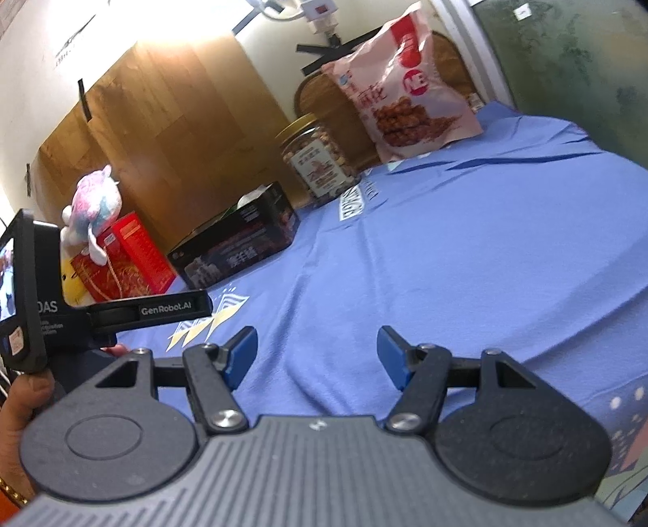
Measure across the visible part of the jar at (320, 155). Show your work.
Actual span ~ 9.0 cm
Opposite edges: (295, 173), (337, 144)
Apparent span = sqrt((337 - 295)**2 + (173 - 144)**2) = 51 px
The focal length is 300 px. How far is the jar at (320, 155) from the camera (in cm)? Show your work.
Distance = focal length * actual span / apparent span = 300 * 9.0 / 51 = 52.9 cm
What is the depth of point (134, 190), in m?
0.624
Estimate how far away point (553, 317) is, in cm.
13.2
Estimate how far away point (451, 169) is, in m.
0.348
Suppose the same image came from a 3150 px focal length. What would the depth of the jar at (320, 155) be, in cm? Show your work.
Distance = focal length * actual span / apparent span = 3150 * 9.0 / 51 = 555.9 cm
